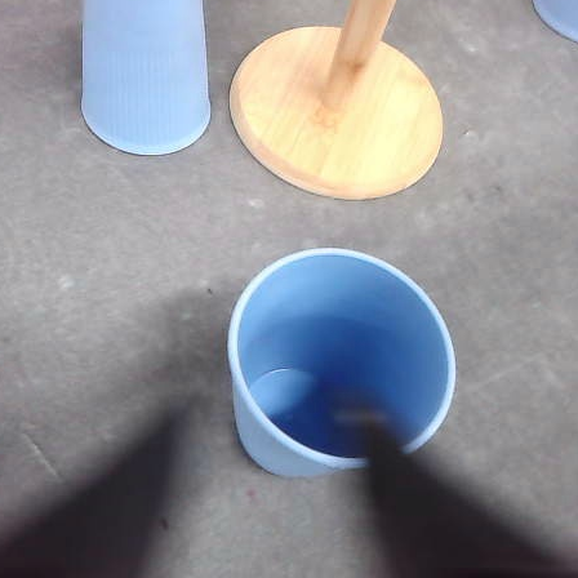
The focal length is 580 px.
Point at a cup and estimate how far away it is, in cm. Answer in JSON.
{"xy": [146, 106], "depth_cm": 34.8}
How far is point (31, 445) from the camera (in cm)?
28.3
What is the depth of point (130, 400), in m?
0.301
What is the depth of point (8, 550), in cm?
7.1
